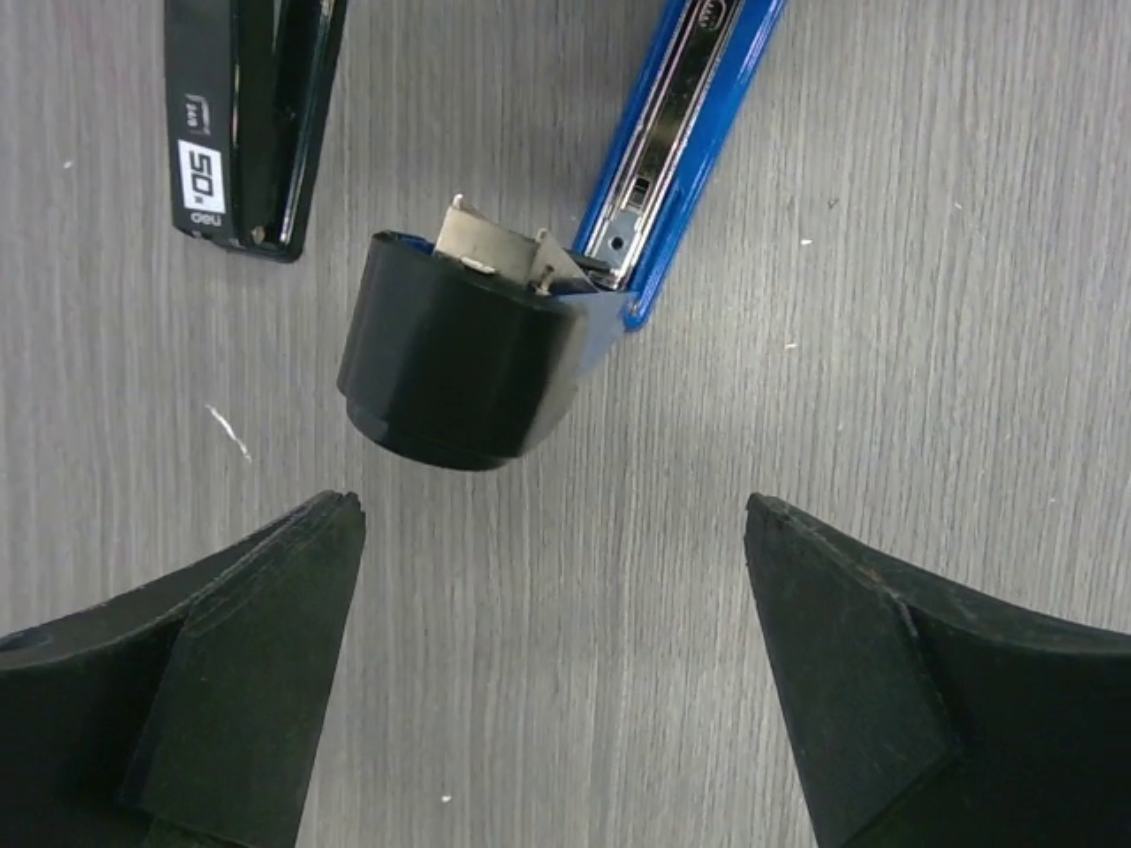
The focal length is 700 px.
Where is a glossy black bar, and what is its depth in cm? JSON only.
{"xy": [246, 115], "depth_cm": 20.5}
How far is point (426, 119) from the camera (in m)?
0.237
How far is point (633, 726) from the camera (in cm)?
25.1
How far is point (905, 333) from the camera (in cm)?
23.1
